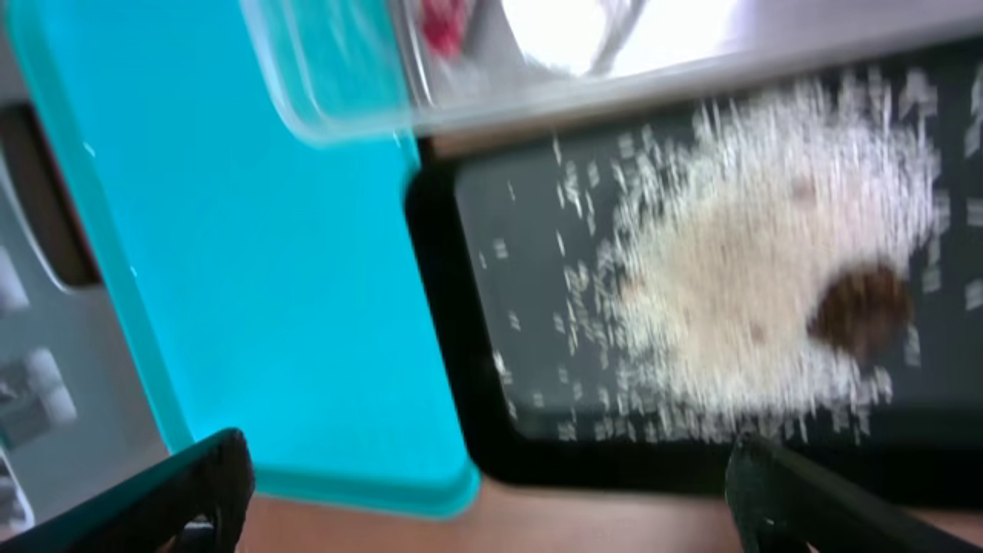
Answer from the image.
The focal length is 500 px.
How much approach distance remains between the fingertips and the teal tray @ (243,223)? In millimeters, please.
~255 mm
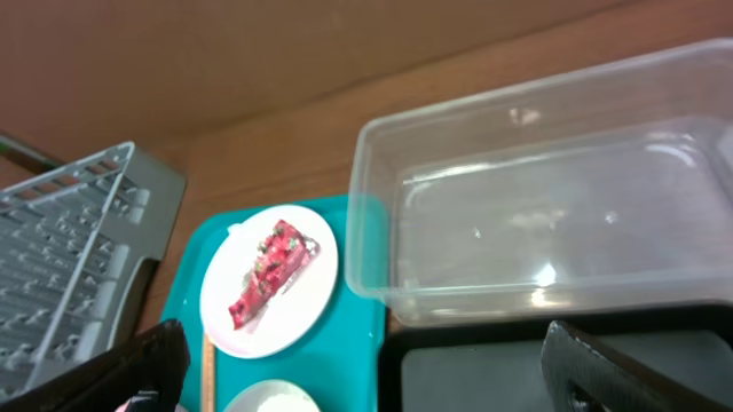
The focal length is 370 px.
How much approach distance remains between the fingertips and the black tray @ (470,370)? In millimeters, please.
~163 mm
